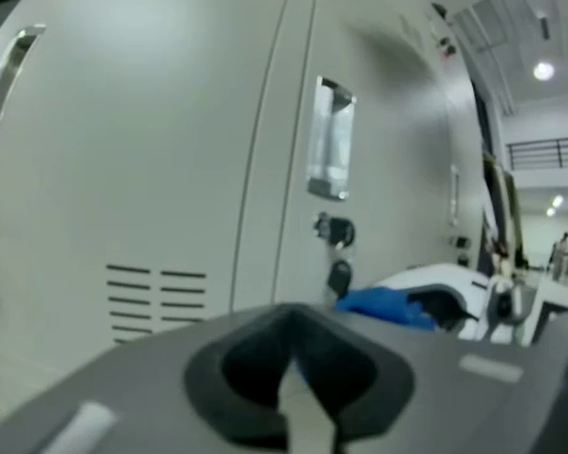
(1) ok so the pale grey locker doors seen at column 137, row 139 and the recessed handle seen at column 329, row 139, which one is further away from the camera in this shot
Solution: That would be the recessed handle.
